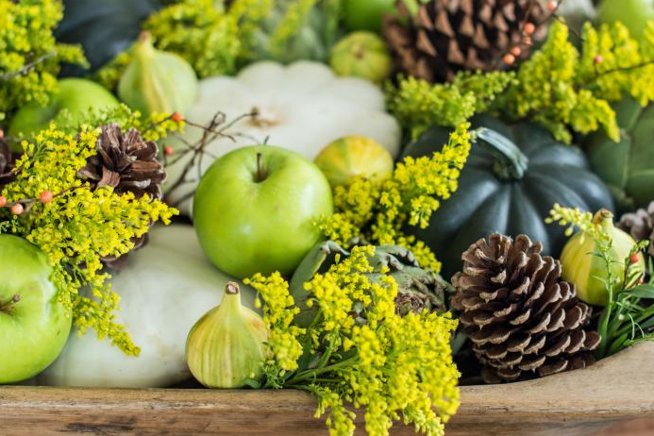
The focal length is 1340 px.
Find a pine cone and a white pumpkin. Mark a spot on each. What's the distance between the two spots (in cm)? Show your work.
Pine cone: at (465, 25), depth ~ 82.4 cm
White pumpkin: at (288, 112), depth ~ 82.7 cm
Difference across the image ~ 12.2 cm
Depth difference = 82.7 - 82.4 = 0.3 cm
Total distance = sqrt(difference across the image**2 + depth difference**2) = sqrt(12.2**2 + 0.3**2) = 12.2 cm
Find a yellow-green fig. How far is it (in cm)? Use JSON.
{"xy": [226, 343], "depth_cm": 63.7}
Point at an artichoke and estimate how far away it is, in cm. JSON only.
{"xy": [397, 266], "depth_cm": 68.1}
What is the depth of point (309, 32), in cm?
90.1
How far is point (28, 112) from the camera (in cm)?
76.8
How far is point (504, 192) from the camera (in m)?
0.74
